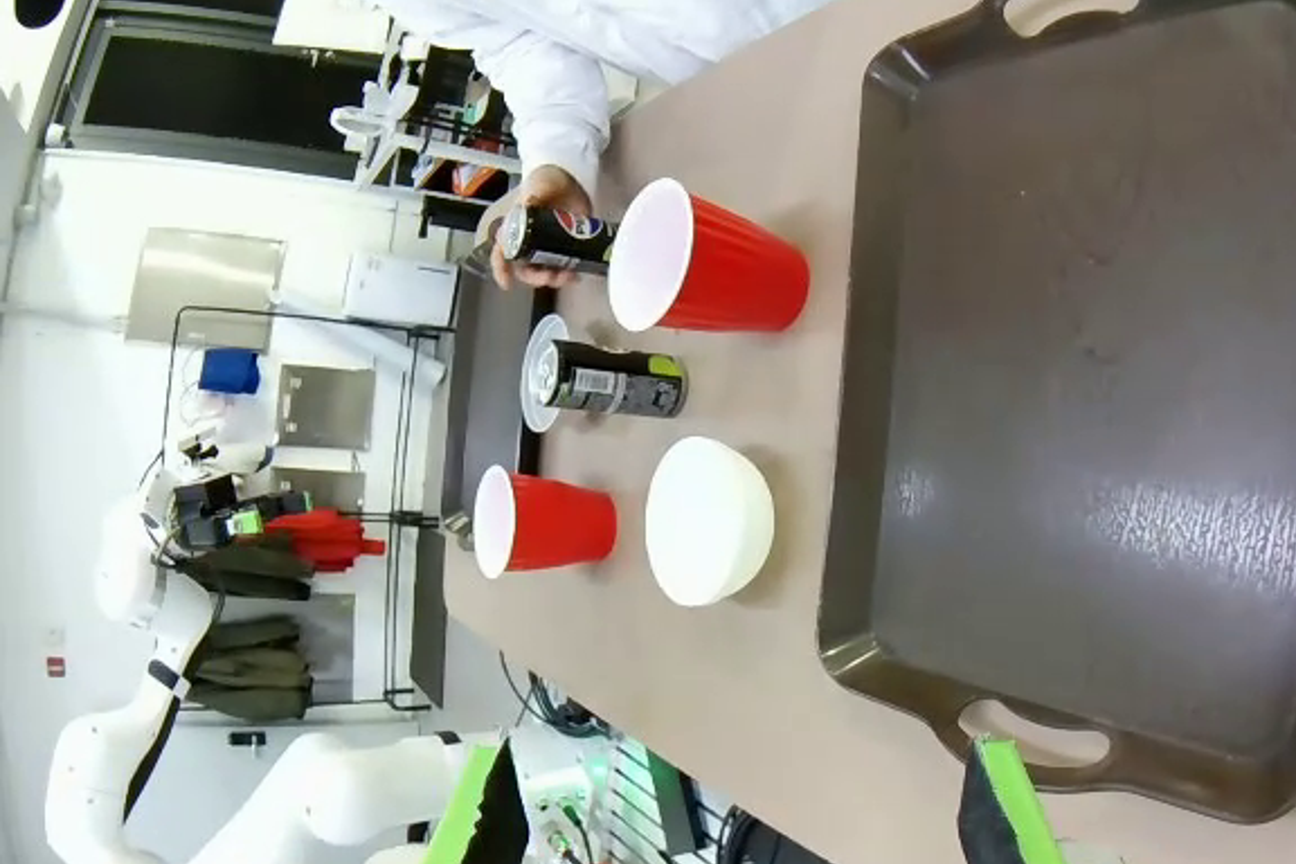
| the red cup near (691,266) maximum length | 12.6 cm |
| the can near (536,235) observed depth | 64.7 cm |
| the red cup near (691,266) distance to camera | 45.5 cm |
